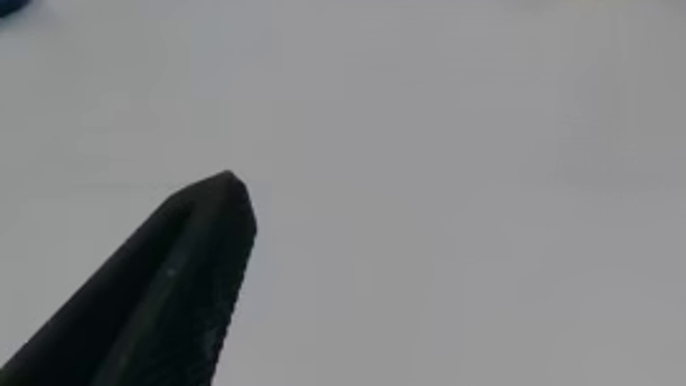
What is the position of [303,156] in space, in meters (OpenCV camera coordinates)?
(-0.015, -0.016, 0.378)

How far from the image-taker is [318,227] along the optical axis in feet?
1.12

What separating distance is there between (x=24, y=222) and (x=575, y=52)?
0.27 m

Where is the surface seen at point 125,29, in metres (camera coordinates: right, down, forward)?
(-0.112, -0.087, 0.480)

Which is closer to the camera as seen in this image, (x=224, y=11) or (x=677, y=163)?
(x=677, y=163)

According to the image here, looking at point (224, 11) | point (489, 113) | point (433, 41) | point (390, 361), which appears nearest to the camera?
point (390, 361)

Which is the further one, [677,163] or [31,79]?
[31,79]

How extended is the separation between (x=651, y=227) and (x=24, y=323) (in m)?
0.24

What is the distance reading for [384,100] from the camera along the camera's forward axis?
1.331ft

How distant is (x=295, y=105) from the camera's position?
40.9cm

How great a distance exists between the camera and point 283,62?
17.35 inches

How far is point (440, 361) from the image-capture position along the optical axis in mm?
280

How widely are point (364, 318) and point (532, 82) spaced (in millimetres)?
170

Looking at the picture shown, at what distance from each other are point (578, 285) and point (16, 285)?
0.685 ft

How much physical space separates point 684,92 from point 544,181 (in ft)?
0.33

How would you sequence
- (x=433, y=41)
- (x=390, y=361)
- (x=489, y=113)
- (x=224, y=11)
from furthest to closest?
(x=224, y=11) > (x=433, y=41) > (x=489, y=113) > (x=390, y=361)

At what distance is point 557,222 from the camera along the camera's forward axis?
32.7 cm

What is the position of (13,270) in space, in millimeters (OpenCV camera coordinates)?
(-121, 30, 339)

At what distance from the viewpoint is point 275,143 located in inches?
15.21

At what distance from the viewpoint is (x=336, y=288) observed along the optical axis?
313 mm

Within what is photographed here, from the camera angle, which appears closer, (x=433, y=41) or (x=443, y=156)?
(x=443, y=156)

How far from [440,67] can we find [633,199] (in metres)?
0.13

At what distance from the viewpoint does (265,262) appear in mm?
328
